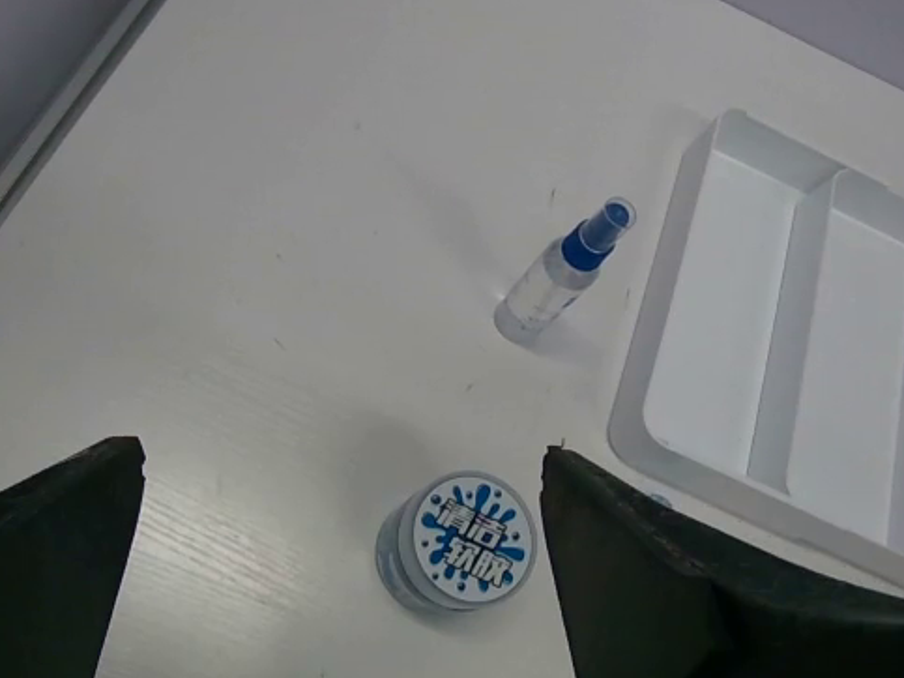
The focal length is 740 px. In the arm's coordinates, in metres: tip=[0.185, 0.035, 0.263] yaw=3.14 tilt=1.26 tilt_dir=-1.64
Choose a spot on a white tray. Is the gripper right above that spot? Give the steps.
White tray: at (792, 390)
Going straight down, the gripper lands at: (253, 585)
Gap right in the image ≈ 0.329 m
Gap up in the image ≈ 0.125 m
Image right, in the arm's axes = (cos(yaw), sin(yaw)) = (cos(3.14), sin(3.14)) = (-1.000, 0.002)
Image up, in the arm's axes = (-sin(yaw), cos(yaw)) = (-0.002, -1.000)
Move = gap right × image right + gap up × image up = 0.329 × (-1.000, 0.002) + 0.125 × (-0.002, -1.000) = (-0.329, -0.124) m
Target = tip + move = (0.185, 0.035) + (-0.329, -0.124) = (-0.144, -0.089) m
Distance to move = √((-0.329)² + (-0.124)²) = 0.352 m
Lined up (within 0.02 m)? 0.352 ≥ 0.02, so no
